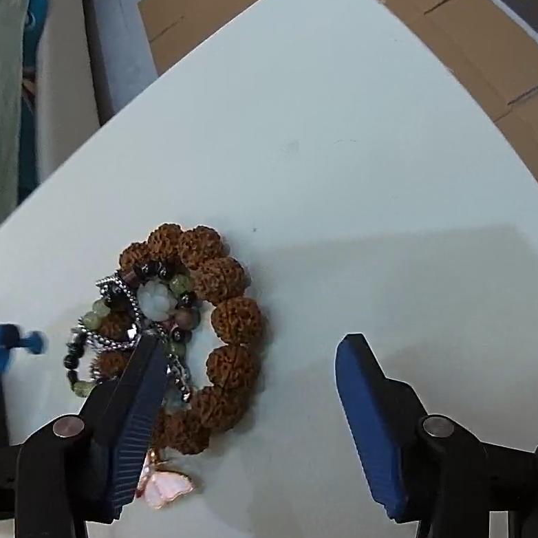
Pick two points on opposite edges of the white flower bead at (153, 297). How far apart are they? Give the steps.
Actual span ~ 1.8 cm
Edges: (145, 283), (167, 320)
Apparent span = sqrt((167 - 145)**2 + (320 - 283)**2) = 43 px
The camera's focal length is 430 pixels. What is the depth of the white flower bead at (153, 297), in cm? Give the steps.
Depth = focal length * actual span / apparent span = 430 * 1.8 / 43 = 18.0 cm
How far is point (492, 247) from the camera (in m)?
0.12
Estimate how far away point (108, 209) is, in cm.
23.2
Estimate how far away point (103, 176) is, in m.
0.24
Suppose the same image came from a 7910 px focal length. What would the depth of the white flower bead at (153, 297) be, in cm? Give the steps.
Depth = focal length * actual span / apparent span = 7910 * 1.8 / 43 = 331.1 cm
